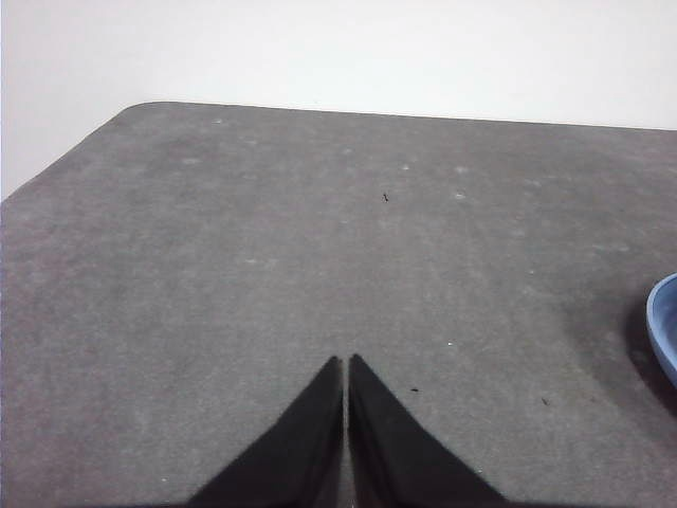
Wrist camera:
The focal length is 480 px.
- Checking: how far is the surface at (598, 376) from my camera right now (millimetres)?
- 289 millimetres
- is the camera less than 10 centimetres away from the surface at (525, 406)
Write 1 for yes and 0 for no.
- 0
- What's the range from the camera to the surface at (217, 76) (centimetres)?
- 66.4 centimetres
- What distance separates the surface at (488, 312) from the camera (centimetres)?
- 33.2 centimetres
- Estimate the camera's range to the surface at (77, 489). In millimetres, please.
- 210 millimetres
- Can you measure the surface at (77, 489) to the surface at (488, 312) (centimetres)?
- 25.5 centimetres
